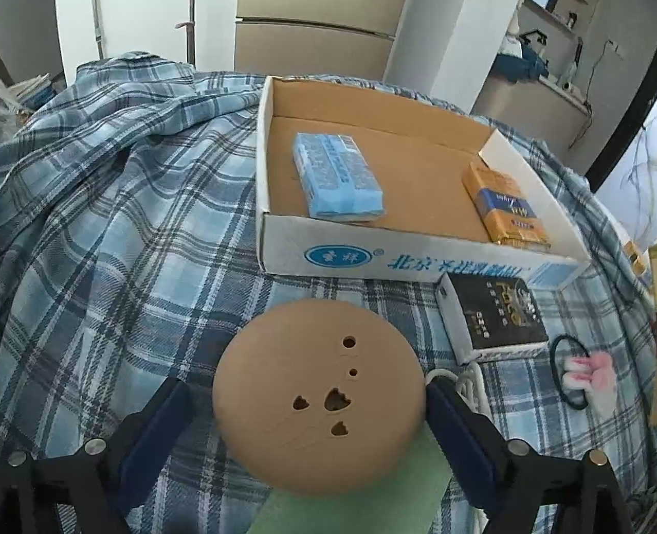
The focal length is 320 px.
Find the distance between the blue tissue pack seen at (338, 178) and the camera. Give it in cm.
around 17.6 cm
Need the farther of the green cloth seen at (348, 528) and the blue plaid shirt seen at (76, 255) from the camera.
the blue plaid shirt
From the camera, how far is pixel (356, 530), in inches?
around 3.5 in
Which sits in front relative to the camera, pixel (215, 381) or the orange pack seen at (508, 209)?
pixel (215, 381)
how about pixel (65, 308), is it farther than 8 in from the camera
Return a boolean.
false
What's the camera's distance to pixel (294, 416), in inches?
around 3.8 in
